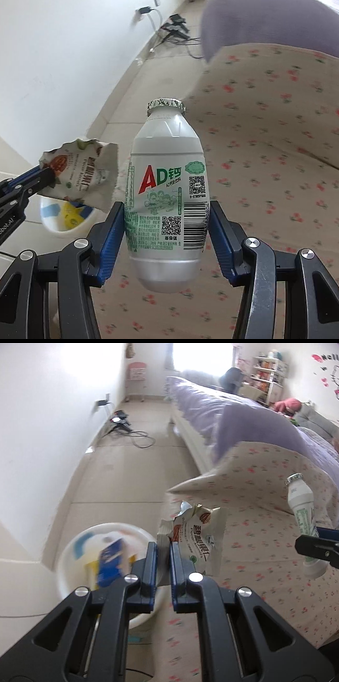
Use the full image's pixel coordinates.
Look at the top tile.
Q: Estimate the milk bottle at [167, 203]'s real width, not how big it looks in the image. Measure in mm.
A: I'd put it at 46 millimetres.
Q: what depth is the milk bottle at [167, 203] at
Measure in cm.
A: It's 9.7 centimetres away.
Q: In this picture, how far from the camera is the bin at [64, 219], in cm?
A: 35.7 centimetres from the camera.
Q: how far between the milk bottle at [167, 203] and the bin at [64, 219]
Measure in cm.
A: ~35.6 centimetres
